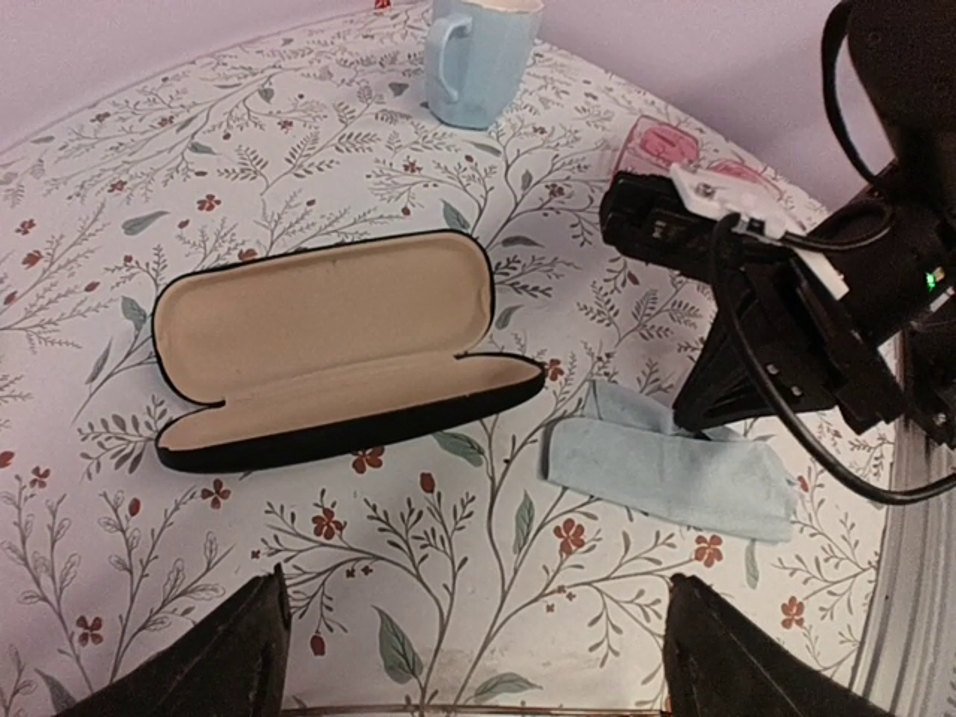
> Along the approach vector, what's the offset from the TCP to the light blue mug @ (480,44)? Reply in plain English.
About 12.3 inches.
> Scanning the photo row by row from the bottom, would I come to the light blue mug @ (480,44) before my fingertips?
No.
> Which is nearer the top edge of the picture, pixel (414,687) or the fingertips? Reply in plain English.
The fingertips are nearer the top of the picture than pixel (414,687).
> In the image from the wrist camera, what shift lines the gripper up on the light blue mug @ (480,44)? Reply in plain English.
Needs 0.1 inches to the right and 5.8 inches up to point at the light blue mug @ (480,44).
